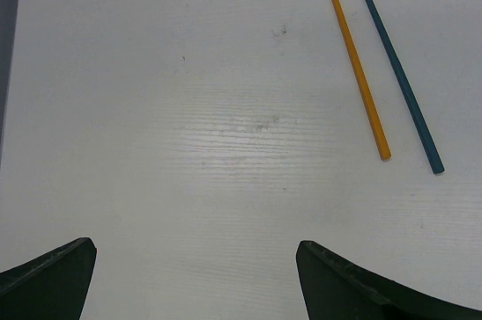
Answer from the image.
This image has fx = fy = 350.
1. If the gripper's lateral error is its position minus the teal chopstick at pixel (401, 79)'s, with leftward positive in the camera view, is that error positive or negative?
Positive
2. For someone being photographed and looking back at this camera, is the teal chopstick at pixel (401, 79) on their left or right?
Left
